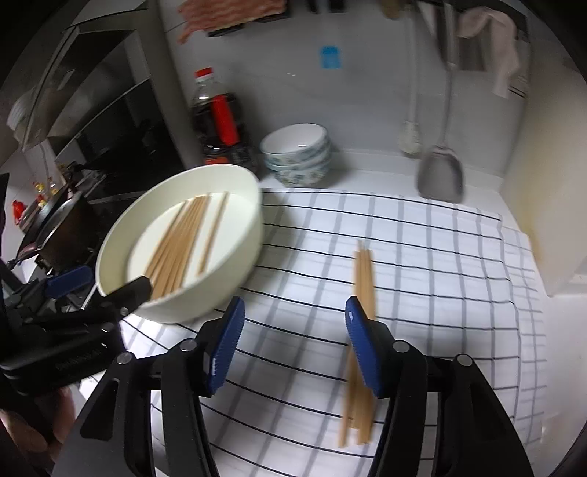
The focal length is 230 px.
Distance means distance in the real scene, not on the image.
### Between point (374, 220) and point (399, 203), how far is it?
The distance is about 52 mm.

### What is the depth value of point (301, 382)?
204 mm from the camera.

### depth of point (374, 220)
Around 324 mm.

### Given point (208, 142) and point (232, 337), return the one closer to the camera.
Point (232, 337) is nearer the lens.

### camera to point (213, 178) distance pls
About 387 mm.

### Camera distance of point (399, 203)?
Point (399, 203) sits about 322 mm away.

